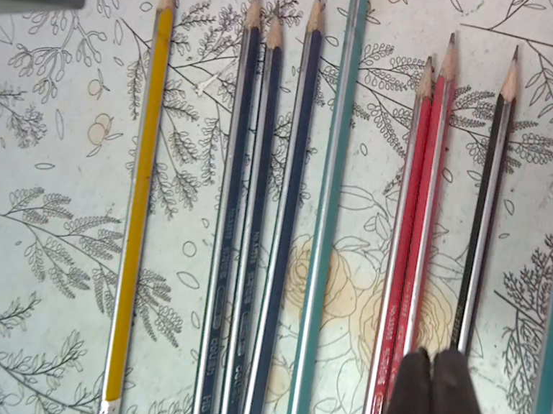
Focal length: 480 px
farther object (the spot at <546, 75> | the spot at <47, 396>):
spot at <47, 396>
lens-to-spot at <27, 107> distance (mm):
272
the spot at <189, 343> range from camera (mm):
225
the spot at <145, 47> observed depth (mm):
241
farthest of the spot at <10, 212> and the spot at <371, 320>:
spot at <10, 212>
spatial distance the spot at <47, 396> to the spot at <546, 75> (mm):
239
